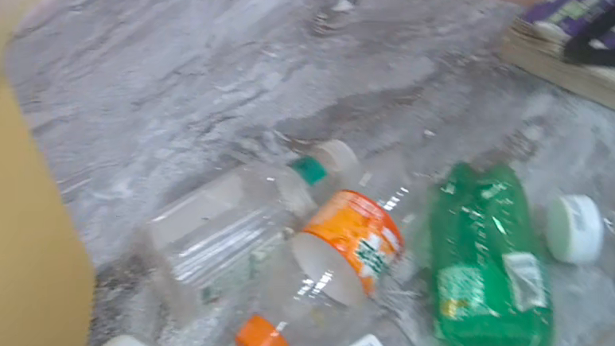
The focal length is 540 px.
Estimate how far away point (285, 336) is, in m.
0.306
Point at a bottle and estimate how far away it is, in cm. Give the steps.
Pixel: (217, 232)
Edges: (224, 175), (274, 248)
Size in the image = sqrt((274 - 224)^2 + (248 - 175)^2) = 88 px
Real size: about 5.8 cm
Distance from the camera = focal length * real size / size in the image = 540 * 5.8 / 88 = 35.6 cm
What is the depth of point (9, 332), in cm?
25.1
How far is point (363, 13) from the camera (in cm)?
54.7
